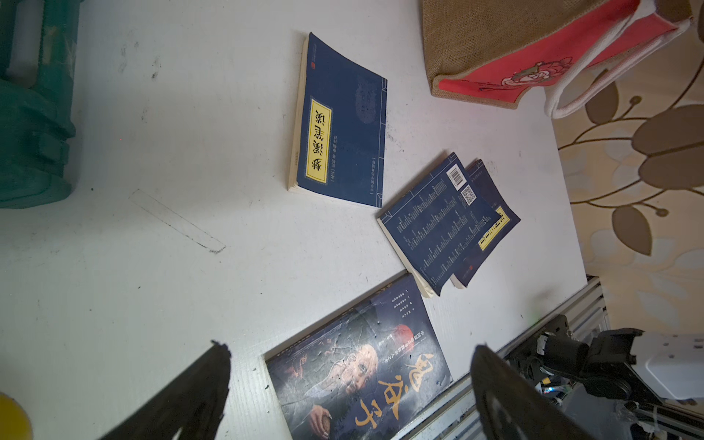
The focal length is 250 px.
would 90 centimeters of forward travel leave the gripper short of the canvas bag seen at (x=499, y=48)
nope
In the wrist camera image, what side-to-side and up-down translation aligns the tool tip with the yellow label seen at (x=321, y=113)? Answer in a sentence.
You'd go 3.7 centimeters left and 5.9 centimeters up.
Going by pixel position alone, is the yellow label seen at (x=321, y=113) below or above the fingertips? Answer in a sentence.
In the frame, the yellow label seen at (x=321, y=113) is above the fingertips.
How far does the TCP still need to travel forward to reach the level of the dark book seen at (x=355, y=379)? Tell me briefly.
Approx. 11.5 centimeters.
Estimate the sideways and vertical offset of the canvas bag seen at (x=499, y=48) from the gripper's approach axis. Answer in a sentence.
Move the gripper 21.4 centimeters right and 13.4 centimeters up.
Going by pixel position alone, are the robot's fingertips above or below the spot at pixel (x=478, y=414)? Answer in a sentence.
The robot's fingertips appear above the spot at pixel (x=478, y=414) in the frame.
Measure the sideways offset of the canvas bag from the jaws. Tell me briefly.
Looks like 21.4 centimeters right.
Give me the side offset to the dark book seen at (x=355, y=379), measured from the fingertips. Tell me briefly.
Just about 0.5 centimeters right.
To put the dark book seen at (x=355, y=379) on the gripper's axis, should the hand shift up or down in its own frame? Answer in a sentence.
In gripper coordinates, the vertical direction toward the dark book seen at (x=355, y=379) is down.
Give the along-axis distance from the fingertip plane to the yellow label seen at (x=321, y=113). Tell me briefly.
26.5 centimeters forward.
